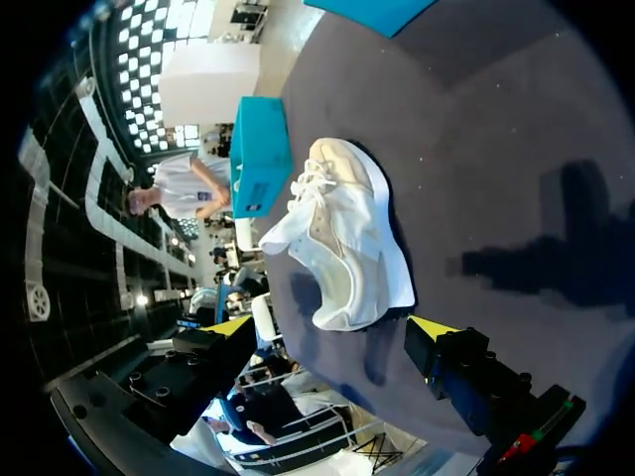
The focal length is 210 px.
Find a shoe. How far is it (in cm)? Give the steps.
Pixel: (327, 230)
Opposite edges: (260, 247), (376, 228)
Size in pixels = sqrt((376 - 260)^2 + (247 - 228)^2) = 118 px
True size: about 13.7 cm
Depth = focal length * true size / size in pixels = 210 * 13.7 / 118 = 24.4 cm
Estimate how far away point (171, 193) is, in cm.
103.5
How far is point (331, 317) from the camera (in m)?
0.214
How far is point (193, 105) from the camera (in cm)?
388.3
